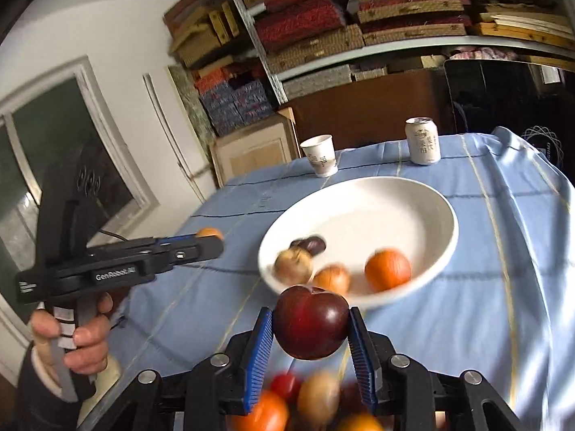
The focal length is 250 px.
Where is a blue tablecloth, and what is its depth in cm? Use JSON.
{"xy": [511, 299], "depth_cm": 18.8}
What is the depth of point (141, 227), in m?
1.199
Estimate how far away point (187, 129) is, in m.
1.398
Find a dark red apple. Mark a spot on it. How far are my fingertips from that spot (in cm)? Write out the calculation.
Where the fingertips would meet: at (312, 319), depth ≈ 12.9 cm
Dark red apple: at (310, 327), depth ≈ 11.0 cm
Ahead = object depth − fingertip depth = 11.0 − 12.9 = -1.9 cm
Right of the fingertips ≈ -0.1 cm
Down from the fingertips ≈ -0.1 cm
Total distance = √(ahead² + right² + down²) = √((-1.9)² + (-0.1)² + (-0.1)²) = 1.9 cm
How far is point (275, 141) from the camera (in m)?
1.350
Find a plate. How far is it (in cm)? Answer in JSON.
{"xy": [373, 218], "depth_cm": 36.0}
